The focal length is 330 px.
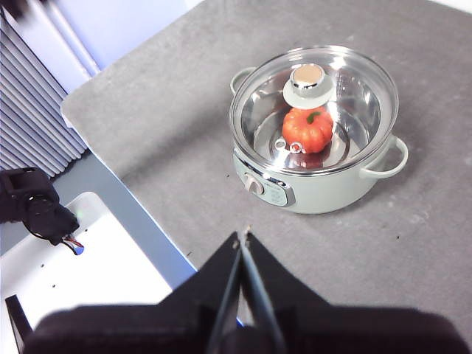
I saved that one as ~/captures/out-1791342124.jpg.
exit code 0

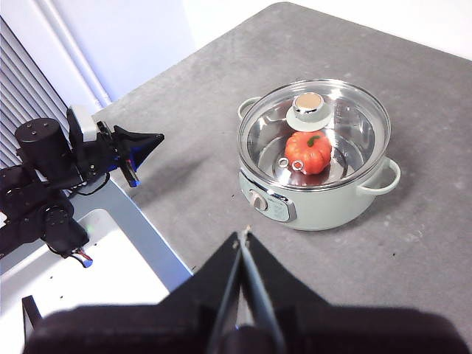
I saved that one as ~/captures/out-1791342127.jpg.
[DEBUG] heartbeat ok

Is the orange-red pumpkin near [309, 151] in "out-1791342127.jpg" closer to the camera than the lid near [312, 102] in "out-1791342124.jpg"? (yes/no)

no

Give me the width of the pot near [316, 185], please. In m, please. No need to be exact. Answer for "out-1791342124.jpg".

around 0.23 m

